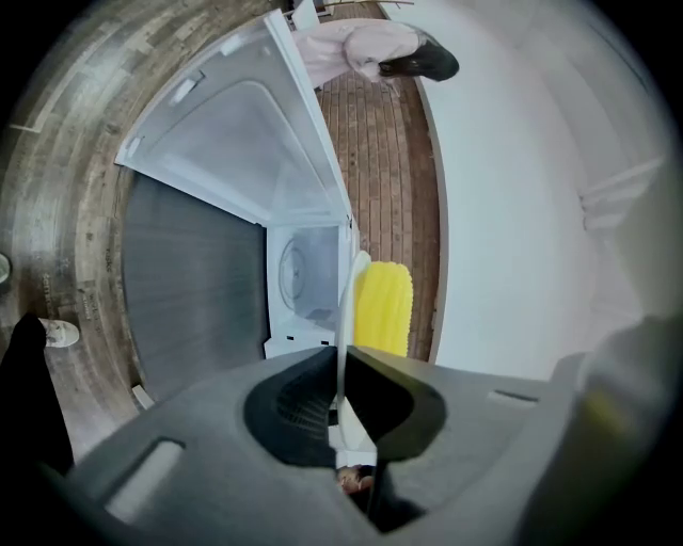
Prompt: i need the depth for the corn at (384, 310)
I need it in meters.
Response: 0.128 meters

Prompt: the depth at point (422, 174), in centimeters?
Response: 75.8 centimeters

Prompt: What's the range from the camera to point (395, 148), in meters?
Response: 0.772 meters

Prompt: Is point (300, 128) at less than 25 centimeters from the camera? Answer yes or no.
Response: yes

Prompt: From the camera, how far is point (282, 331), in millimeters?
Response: 430 millimeters

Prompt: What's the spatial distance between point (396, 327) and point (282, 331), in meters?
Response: 0.392 meters

